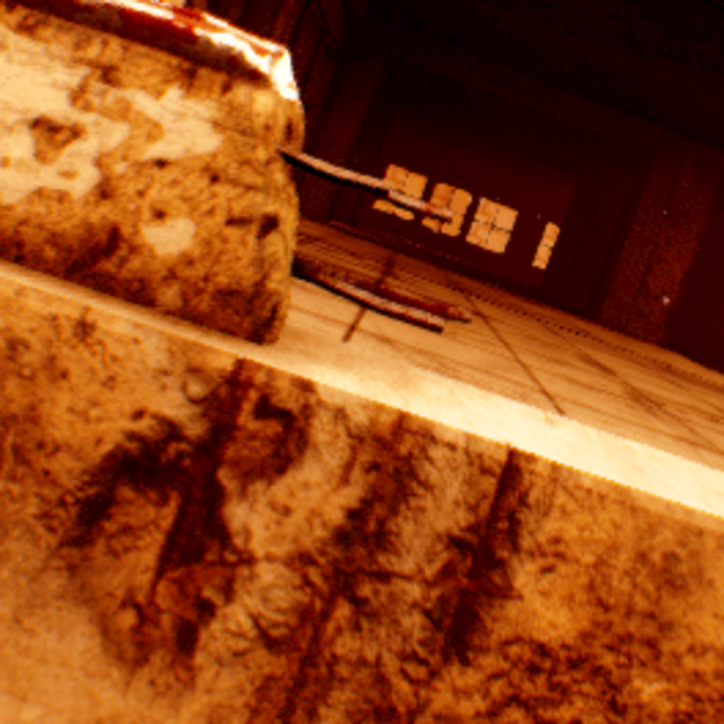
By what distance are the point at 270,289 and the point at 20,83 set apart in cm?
44

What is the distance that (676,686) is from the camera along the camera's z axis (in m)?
1.23

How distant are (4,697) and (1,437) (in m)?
0.32

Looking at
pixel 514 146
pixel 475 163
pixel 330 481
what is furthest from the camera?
pixel 475 163

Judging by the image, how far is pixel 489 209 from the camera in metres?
45.1

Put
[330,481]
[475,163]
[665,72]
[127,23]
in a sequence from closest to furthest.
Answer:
[330,481] → [127,23] → [665,72] → [475,163]

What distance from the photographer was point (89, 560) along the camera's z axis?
125 centimetres

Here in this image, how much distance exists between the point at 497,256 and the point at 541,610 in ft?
82.1

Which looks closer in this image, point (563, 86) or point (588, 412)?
point (588, 412)

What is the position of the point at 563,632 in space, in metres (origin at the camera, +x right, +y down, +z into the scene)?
(0.28, 0.36, 1.23)

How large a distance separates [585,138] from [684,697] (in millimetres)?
13212

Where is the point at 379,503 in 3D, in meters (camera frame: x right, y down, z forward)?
(0.03, 0.18, 1.22)

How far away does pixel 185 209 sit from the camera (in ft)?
4.28

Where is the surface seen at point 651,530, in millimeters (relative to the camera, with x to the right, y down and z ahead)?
(400, 228, 1201)

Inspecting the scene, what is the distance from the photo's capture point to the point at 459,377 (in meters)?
2.16

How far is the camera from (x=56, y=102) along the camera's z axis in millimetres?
1293

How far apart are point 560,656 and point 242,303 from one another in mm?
656

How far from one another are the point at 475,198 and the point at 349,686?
25.0 m

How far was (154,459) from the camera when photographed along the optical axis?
4.01 ft

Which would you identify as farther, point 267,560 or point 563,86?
point 563,86

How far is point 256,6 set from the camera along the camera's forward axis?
585 centimetres

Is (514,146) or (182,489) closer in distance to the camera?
(182,489)

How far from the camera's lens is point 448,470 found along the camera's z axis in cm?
120
